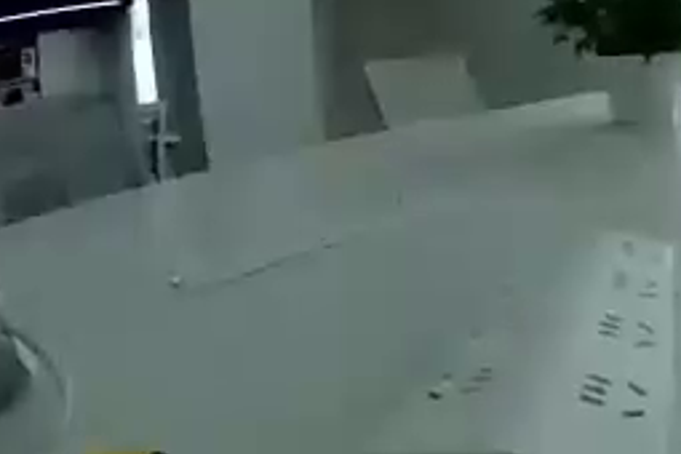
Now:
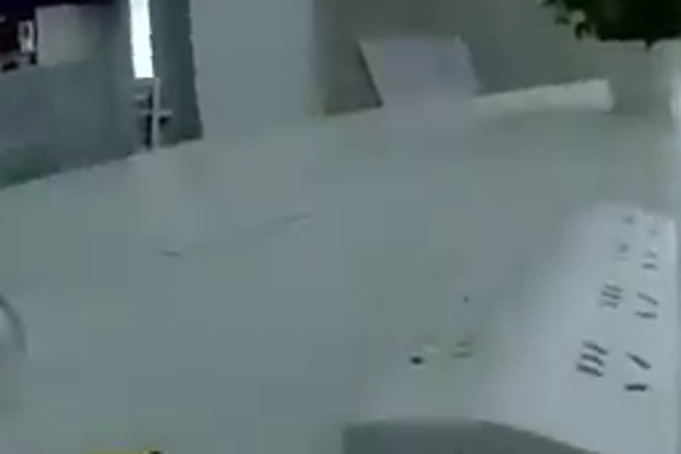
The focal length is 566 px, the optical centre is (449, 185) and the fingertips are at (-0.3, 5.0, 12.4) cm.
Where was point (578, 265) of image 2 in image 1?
[580, 293]
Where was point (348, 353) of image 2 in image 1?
[365, 388]
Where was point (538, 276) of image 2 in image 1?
[542, 308]
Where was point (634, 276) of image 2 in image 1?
[632, 305]
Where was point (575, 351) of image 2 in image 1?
[578, 381]
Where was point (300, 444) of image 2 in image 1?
out of view
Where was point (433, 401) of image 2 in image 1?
[447, 435]
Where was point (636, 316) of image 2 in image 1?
[635, 344]
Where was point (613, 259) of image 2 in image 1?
[613, 287]
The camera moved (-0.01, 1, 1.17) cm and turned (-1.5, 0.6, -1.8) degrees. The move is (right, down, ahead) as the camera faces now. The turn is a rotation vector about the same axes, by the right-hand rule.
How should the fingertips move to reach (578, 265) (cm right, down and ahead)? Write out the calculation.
Match in image 1: (580, 293)
Lens distortion: too large to triangulate
Estimated depth ≈ 21.9 cm
Right of the camera ≈ 5.1 cm
Down from the camera ≈ 3.2 cm
From the fingertips = (right, down, depth) - fingertips = (5.1, 3.2, 21.9) - (-0.3, 5.0, 12.4) = (5.4, -1.8, 9.5) cm
Would the fingertips close on that exact spot? no
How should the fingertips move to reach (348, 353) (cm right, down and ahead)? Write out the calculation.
Match in image 1: (365, 388)
Lens distortion: too large to triangulate
Estimated depth ≈ 22.7 cm
Right of the camera ≈ -4.2 cm
Down from the camera ≈ 7.0 cm
From the fingertips = (right, down, depth) - fingertips = (-4.2, 7.0, 22.7) - (-0.3, 5.0, 12.4) = (-3.9, 2.0, 10.3) cm
Would the fingertips close on that exact spot? no
